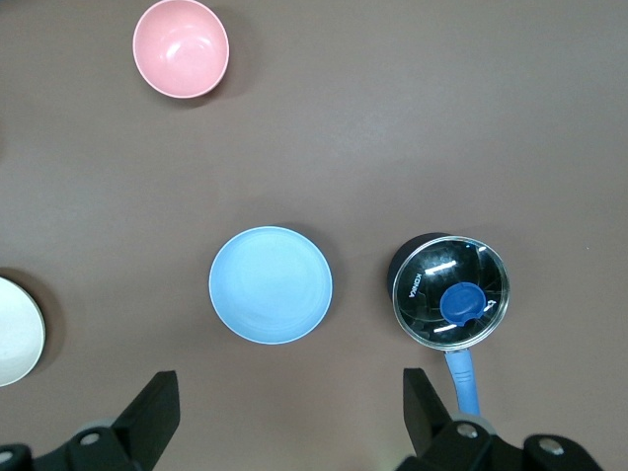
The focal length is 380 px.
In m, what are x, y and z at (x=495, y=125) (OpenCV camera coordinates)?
(0.286, -0.173, 0.598)

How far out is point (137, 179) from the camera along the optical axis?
24.44 inches

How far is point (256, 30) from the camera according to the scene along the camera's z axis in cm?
58.4

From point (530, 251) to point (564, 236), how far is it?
59 millimetres

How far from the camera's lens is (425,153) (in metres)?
0.606

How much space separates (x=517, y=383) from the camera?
660 mm

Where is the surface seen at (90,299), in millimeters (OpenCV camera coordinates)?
(-383, 110, 651)

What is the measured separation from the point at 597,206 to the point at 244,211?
0.575m

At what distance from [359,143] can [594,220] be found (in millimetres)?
405

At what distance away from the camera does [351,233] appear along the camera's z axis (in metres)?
0.628

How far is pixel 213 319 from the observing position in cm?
65.4

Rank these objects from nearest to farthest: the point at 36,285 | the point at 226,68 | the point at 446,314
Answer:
the point at 446,314 < the point at 226,68 < the point at 36,285

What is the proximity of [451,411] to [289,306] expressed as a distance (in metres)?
0.345

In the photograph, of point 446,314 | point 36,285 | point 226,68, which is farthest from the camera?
point 36,285

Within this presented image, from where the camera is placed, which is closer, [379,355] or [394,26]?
[394,26]

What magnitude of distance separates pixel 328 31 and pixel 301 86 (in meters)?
0.091

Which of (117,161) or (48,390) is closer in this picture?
(117,161)

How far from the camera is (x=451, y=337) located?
1.867ft

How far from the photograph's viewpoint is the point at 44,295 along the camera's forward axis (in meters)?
0.649

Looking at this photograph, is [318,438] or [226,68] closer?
[226,68]

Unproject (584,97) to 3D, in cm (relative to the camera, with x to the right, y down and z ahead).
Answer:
(42.1, -21.6, 58.8)

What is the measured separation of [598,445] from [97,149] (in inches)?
39.53

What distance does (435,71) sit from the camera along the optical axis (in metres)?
0.588
